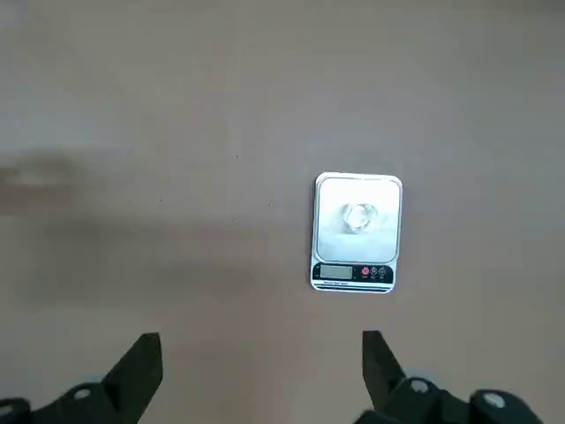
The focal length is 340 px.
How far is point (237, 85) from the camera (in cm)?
58.4
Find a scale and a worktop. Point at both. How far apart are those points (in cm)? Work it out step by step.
Scale: pixel (357, 253), depth ≈ 57.4 cm
Worktop: pixel (222, 291), depth ≈ 61.0 cm
Gap across the image ≈ 24.4 cm
Depth gap = 61.0 - 57.4 = 3.6 cm
Distance = √(gap across the image² + depth gap²) = √(24.4² + 3.6²) = 24.7 cm
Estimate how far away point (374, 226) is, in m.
0.567
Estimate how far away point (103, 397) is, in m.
0.099
